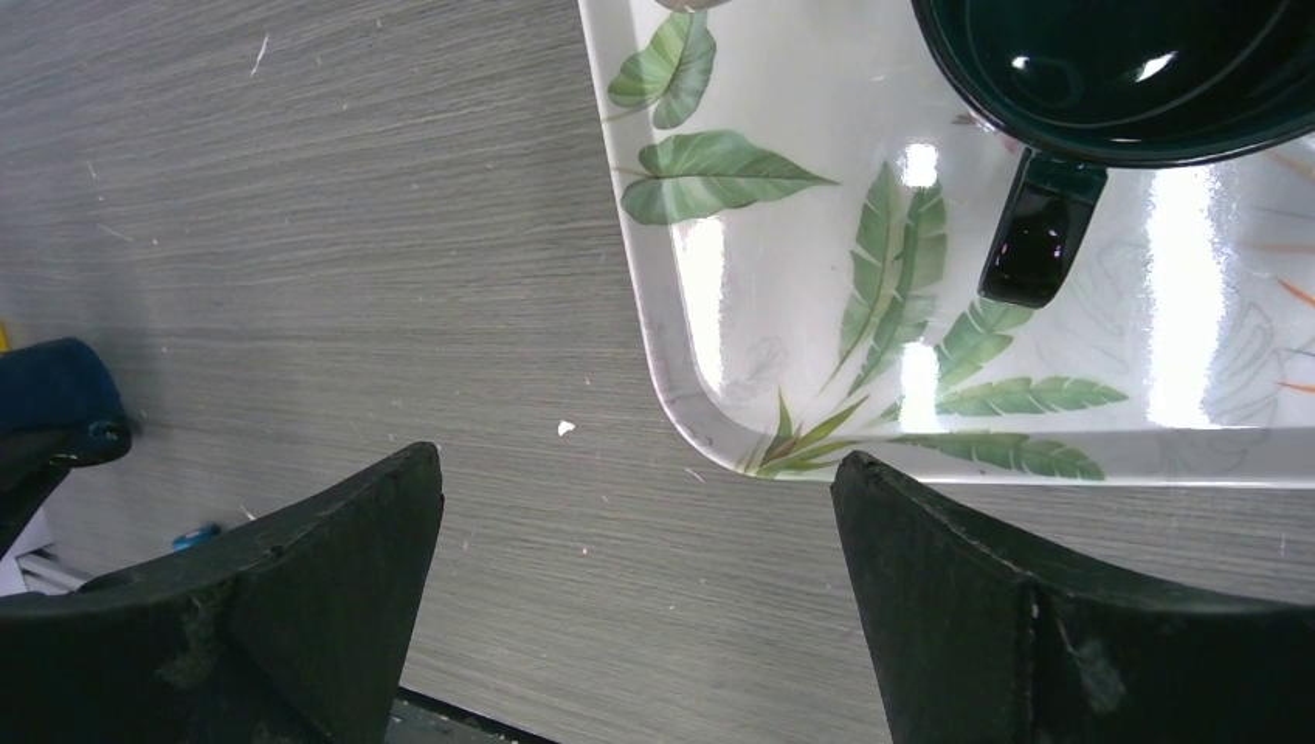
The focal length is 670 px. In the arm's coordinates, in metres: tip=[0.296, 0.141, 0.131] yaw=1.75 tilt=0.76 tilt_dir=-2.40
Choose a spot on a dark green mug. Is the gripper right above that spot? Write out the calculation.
Dark green mug: at (1129, 84)
Where the gripper would land: (780, 359)
Gap right in the image ≈ 0.094 m
Gap up in the image ≈ 0.088 m
Image right, in the arm's axes = (cos(yaw), sin(yaw)) = (cos(1.75), sin(1.75)) = (-0.178, 0.984)
Image up, in the arm's axes = (-sin(yaw), cos(yaw)) = (-0.984, -0.178)
Move = gap right * image right + gap up * image up = 0.094 * (-0.178, 0.984) + 0.088 * (-0.984, -0.178) = (-0.103, 0.077) m
Target = tip + move = (0.296, 0.141) + (-0.103, 0.077) = (0.193, 0.218) m
Distance to move = sqrt((-0.103)^2 + 0.077^2) = 0.129 m
Lined up (within 0.02 m)? 0.129 >= 0.02, so no
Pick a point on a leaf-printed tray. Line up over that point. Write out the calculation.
Leaf-printed tray: at (810, 169)
Where the gripper would land: (780, 359)
Gap right in the image ≈ 0.008 m
Gap up in the image ≈ 0.068 m
Image right, in the arm's axes = (cos(yaw), sin(yaw)) = (cos(1.75), sin(1.75)) = (-0.178, 0.984)
Image up, in the arm's axes = (-sin(yaw), cos(yaw)) = (-0.984, -0.178)
Move = gap right * image right + gap up * image up = 0.008 * (-0.178, 0.984) + 0.068 * (-0.984, -0.178) = (-0.068, -0.004) m
Target = tip + move = (0.296, 0.141) + (-0.068, -0.004) = (0.228, 0.137) m
Distance to move = sqrt((-0.068)^2 + (-0.004)^2) = 0.068 m
Lined up before moving (within 0.02 m)? 0.068 >= 0.02, so no
